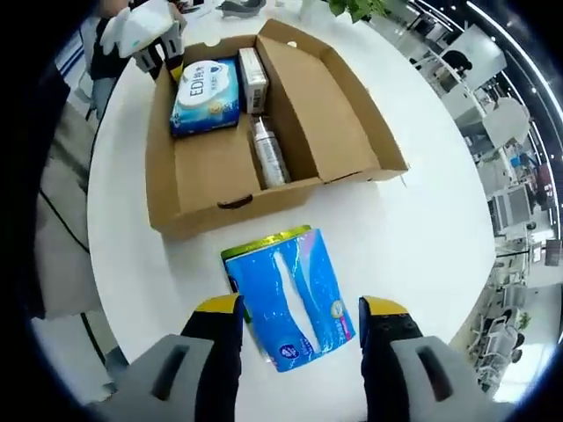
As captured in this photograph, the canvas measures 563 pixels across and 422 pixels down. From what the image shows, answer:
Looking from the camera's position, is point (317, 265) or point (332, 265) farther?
point (332, 265)

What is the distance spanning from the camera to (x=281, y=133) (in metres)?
0.21

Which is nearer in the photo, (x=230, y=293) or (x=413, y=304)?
(x=230, y=293)

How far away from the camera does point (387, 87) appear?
1.294 feet

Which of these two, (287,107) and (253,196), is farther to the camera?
(287,107)

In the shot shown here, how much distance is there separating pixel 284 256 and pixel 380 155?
20.9 centimetres

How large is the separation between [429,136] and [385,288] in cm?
44.2

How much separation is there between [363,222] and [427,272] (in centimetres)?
19.5

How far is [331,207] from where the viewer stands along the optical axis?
0.846ft

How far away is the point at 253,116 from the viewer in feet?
0.84

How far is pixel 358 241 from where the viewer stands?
259mm

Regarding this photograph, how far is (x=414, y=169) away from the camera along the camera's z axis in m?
0.34

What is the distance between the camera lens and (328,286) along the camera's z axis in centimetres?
17.1

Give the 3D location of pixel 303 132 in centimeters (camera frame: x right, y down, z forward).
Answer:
(0.7, -7.9, 16.5)

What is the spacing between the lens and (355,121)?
0.831ft

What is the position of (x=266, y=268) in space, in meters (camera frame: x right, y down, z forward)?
(-0.027, 0.048, 0.160)

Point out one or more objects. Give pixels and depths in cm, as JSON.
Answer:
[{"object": "shoe box", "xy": [212, 167], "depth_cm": 22.3}, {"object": "blue tissue pack", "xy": [291, 299], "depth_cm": 15.8}, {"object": "wet wipes pack", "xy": [207, 94], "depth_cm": 18.2}, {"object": "spray bottle", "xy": [267, 152], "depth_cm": 21.5}, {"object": "small carton", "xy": [253, 78], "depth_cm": 19.6}]

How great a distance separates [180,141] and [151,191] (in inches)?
5.28
